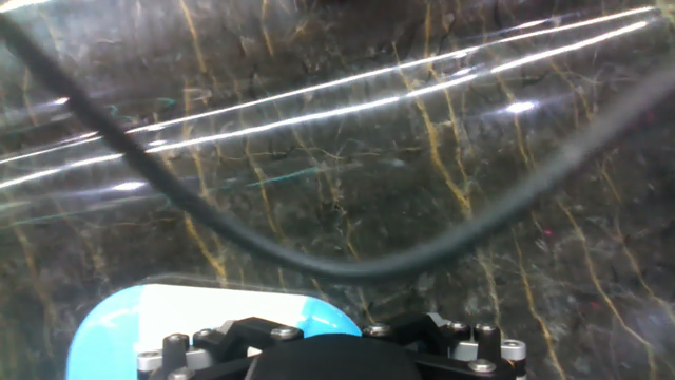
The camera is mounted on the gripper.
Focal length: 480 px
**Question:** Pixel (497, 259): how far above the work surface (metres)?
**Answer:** 0.000

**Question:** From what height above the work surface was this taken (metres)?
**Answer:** 0.268

